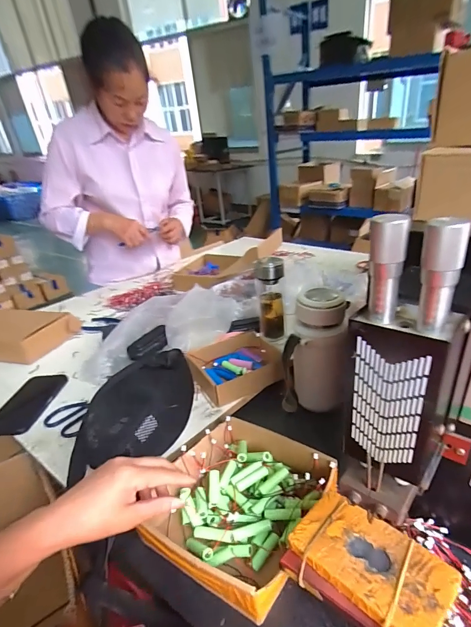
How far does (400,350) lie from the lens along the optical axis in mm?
210

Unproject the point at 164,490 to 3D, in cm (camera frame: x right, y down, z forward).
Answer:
(-7.9, 20.2, 38.4)

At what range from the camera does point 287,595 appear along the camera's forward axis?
1.188 feet

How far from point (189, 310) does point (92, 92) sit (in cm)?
83.7

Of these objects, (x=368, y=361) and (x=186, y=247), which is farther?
(x=186, y=247)

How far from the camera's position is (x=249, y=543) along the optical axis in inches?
15.96

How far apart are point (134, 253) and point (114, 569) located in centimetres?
116.9

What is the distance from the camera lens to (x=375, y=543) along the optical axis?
0.31 metres

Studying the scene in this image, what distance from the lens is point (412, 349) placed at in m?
0.20

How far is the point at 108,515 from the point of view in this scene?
321mm

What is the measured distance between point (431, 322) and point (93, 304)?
1.15 meters

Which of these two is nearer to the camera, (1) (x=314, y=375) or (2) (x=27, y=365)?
(1) (x=314, y=375)

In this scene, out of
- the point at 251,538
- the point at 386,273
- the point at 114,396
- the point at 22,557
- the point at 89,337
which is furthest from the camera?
the point at 89,337

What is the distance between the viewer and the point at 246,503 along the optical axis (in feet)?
1.47

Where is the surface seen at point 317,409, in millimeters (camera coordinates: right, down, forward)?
(159, 189, 641)

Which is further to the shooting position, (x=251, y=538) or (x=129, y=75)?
(x=129, y=75)

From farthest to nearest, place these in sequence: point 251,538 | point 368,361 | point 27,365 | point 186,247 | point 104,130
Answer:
point 186,247, point 104,130, point 27,365, point 251,538, point 368,361

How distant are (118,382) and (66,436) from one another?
0.14 m

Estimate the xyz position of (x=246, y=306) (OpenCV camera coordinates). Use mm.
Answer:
(34, -9, 949)

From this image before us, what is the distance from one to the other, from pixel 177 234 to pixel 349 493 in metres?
1.20

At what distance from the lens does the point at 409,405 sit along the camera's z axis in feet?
0.72

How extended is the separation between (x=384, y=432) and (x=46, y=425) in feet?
2.01

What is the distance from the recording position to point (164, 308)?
92.3 centimetres
